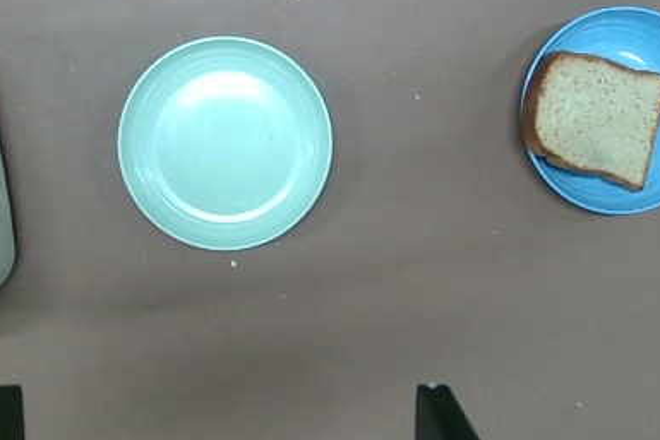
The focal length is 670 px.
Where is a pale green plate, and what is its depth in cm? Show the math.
Pixel: (227, 124)
Opposite edges: (225, 36), (225, 249)
Size in the image = 249 − 36 = 213 px
Physical size ≈ 19.9 cm
Distance from the camera = focal length × physical size / size in the image = 670 × 19.9 / 213 = 62.6 cm
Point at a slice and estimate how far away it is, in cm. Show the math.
Pixel: (592, 110)
Opposite edges: (524, 98), (657, 134)
Size in the image = √((657 − 524)² + (134 − 98)²) = 138 px
Physical size ≈ 13.3 cm
Distance from the camera = focal length × physical size / size in the image = 670 × 13.3 / 138 = 64.6 cm
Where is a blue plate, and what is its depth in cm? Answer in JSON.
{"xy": [642, 38], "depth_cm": 64.0}
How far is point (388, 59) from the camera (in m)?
0.64
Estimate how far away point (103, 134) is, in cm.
63.5
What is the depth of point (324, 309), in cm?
65.1
